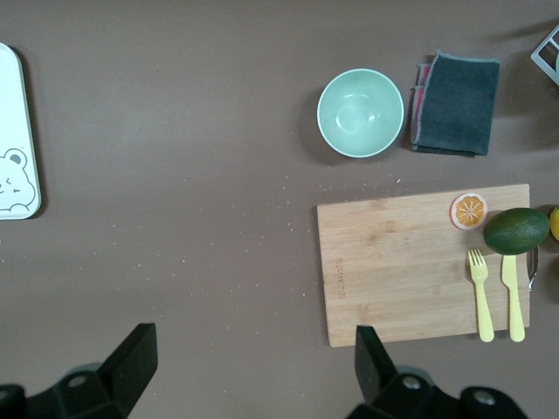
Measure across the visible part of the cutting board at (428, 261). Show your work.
Physical size ≈ 23.5 cm
Edges: (422, 194), (435, 336)
Size in pixels = √((435 − 422)² + (336 − 194)²) = 143 px
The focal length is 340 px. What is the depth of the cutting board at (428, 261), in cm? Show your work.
Depth = focal length × physical size / size in pixels = 340 × 23.5 / 143 = 55.9 cm
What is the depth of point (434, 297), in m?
0.54
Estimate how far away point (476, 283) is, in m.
0.53
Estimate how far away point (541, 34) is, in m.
0.50
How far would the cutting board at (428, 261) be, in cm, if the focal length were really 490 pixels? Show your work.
Depth = focal length × physical size / size in pixels = 490 × 23.5 / 143 = 80.5 cm
